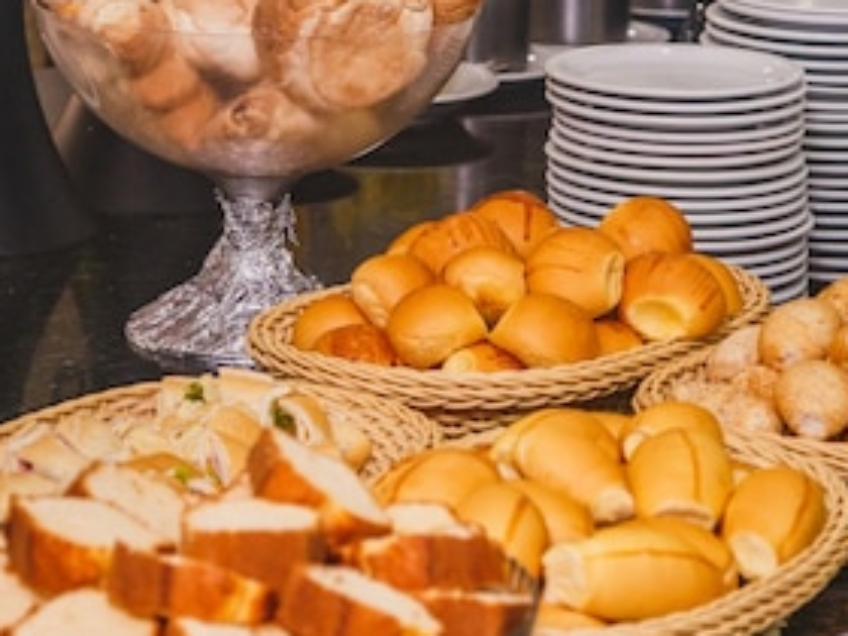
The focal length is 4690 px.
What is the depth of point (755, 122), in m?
3.008
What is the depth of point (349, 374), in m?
2.716
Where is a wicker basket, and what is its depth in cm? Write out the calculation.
Location: (480, 389)
Opposite edges: (255, 358), (764, 310)
Size in the image = sqrt((764 - 255)**2 + (358 - 310)**2) = 511 px
Real size ~ 29.5 cm
Distance = focal length * real size / size in the image = 4690 * 29.5 / 511 = 270.8 cm
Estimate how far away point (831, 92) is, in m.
3.129
